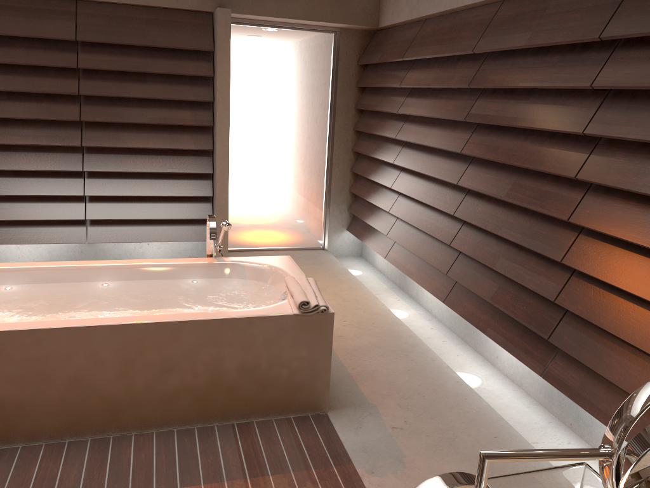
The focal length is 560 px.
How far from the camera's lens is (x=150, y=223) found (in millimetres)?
4612

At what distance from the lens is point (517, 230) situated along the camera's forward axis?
286 centimetres

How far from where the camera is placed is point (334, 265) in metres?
4.90

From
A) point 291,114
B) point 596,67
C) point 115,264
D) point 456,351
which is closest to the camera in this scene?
point 596,67

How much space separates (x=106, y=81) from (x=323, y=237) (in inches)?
90.6

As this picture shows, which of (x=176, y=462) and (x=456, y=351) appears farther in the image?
(x=456, y=351)

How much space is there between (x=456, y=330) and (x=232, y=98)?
8.80 feet

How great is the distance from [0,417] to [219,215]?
251 cm

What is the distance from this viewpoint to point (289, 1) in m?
4.47

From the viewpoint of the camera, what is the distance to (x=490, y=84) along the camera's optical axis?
3028 mm

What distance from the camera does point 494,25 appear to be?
3.11 meters

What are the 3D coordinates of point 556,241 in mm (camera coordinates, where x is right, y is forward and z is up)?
(1069, 2600, 10)

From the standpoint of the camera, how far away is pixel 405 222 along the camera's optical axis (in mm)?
4278

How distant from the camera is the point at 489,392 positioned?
3043mm

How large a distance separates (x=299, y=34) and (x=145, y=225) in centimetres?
207

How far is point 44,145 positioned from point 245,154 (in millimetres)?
1589

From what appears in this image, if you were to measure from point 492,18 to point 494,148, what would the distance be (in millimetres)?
761

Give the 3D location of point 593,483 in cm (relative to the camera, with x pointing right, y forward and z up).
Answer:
(48, 100, -42)

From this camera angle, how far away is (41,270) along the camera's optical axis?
2.89 m

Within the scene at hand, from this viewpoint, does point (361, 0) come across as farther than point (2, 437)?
Yes

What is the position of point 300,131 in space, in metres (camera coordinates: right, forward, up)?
(-0.22, 5.05, 1.01)

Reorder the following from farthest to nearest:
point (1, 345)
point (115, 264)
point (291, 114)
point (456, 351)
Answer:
1. point (291, 114)
2. point (456, 351)
3. point (115, 264)
4. point (1, 345)

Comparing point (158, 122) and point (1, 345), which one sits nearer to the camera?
point (1, 345)
